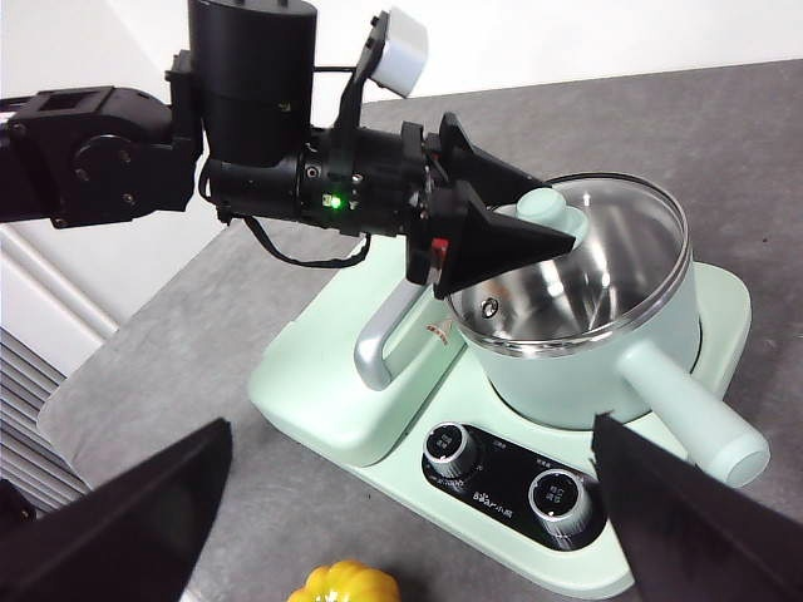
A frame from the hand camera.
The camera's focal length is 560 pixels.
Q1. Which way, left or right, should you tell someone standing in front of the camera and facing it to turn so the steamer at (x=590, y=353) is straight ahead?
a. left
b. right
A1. a. left

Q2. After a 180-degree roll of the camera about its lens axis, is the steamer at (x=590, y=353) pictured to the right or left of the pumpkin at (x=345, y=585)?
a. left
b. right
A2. a. left

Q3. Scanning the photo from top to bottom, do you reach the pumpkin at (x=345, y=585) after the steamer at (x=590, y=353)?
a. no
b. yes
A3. b. yes

